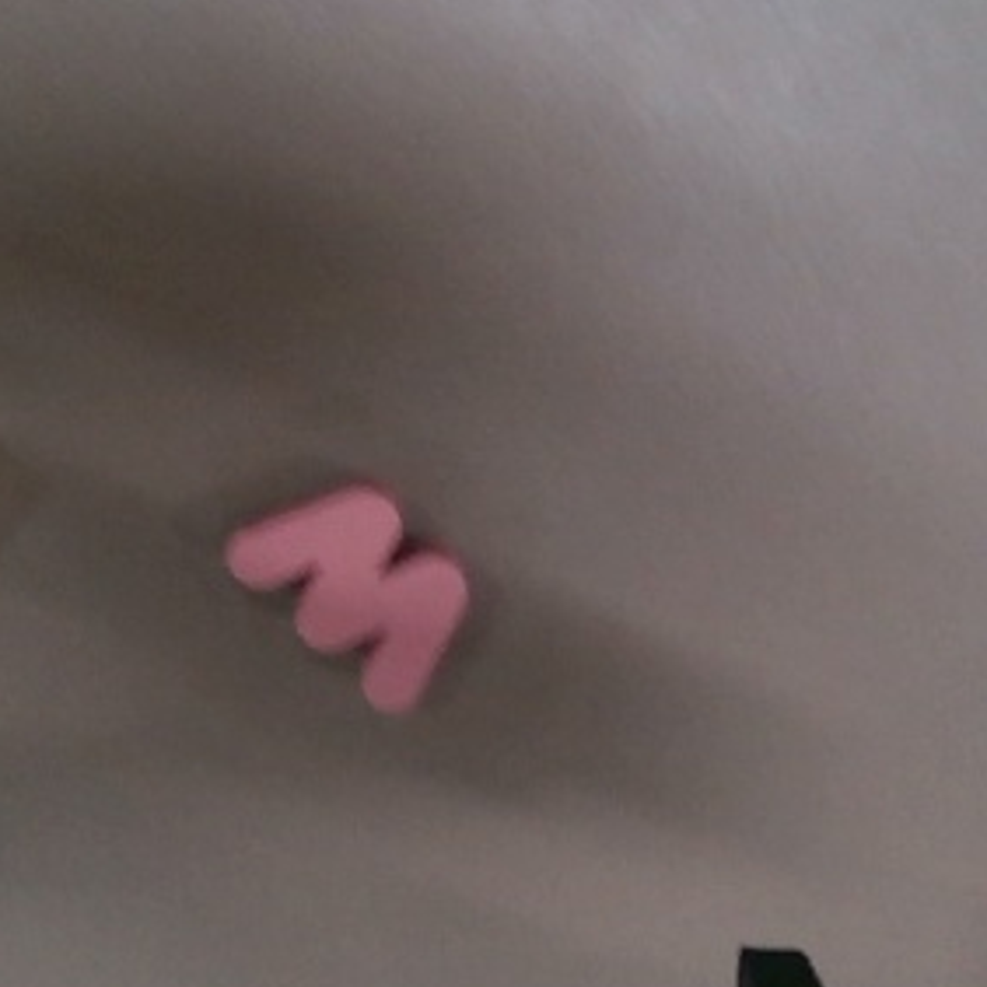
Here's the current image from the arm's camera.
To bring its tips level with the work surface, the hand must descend 0.054 m.
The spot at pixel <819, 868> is 0.000 m above the work surface.
